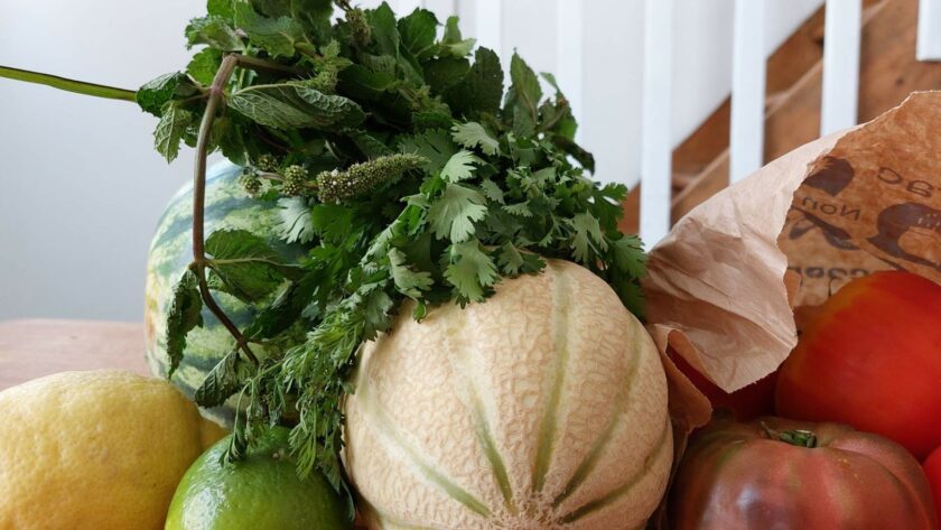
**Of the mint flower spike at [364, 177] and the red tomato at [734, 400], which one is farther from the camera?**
the red tomato

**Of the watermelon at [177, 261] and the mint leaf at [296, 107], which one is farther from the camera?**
the watermelon

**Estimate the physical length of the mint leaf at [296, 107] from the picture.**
approx. 5.7 cm

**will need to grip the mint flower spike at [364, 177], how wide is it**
approx. 1.2 cm

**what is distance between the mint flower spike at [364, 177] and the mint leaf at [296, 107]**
approx. 5.4 cm

